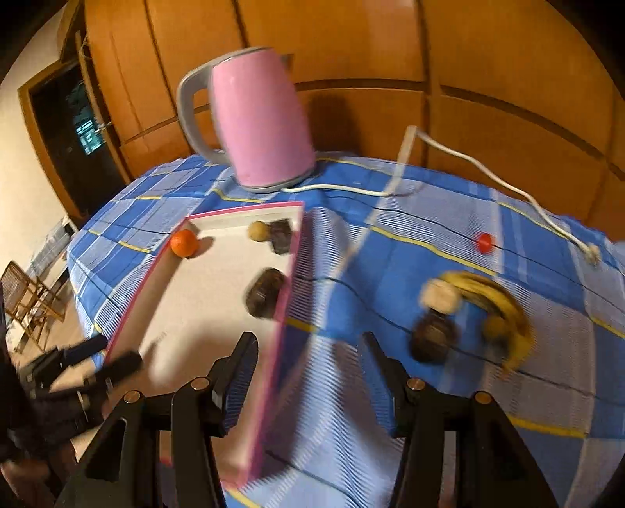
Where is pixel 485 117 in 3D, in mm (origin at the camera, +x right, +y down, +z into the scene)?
(300, -259, 255)

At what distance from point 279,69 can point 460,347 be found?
410 mm

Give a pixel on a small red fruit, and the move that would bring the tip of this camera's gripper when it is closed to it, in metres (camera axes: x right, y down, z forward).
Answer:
(484, 242), offset (0.207, -0.072, 0.095)

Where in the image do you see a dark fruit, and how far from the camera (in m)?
(431,338), 0.163 m

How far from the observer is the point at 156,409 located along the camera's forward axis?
0.06 metres

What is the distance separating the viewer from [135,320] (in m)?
0.23

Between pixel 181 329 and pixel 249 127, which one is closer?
pixel 181 329

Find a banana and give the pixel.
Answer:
[503,308]

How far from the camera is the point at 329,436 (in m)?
0.14

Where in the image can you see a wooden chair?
[27, 301]

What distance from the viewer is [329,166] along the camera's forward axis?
15.76 inches

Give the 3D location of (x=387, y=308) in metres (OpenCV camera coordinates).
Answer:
(0.073, 0.033, 0.210)

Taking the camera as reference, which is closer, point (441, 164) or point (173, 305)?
point (173, 305)

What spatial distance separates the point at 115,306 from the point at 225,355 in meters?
0.22

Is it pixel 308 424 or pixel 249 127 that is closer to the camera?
pixel 308 424

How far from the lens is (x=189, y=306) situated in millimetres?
243

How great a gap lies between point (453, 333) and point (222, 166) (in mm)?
581

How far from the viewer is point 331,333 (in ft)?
0.60

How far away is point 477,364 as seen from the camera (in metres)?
0.16

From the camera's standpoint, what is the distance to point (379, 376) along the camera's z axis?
0.08 meters

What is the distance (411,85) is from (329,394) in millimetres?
464
